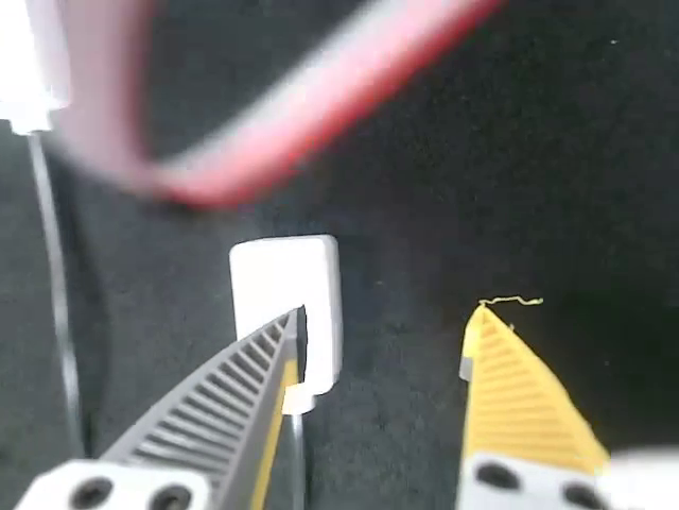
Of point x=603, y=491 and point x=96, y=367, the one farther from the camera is point x=96, y=367.
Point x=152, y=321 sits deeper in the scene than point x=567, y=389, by 2.8 centimeters.
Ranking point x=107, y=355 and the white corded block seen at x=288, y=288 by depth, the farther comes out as point x=107, y=355.
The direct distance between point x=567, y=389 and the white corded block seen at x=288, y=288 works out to 9.3 centimeters.
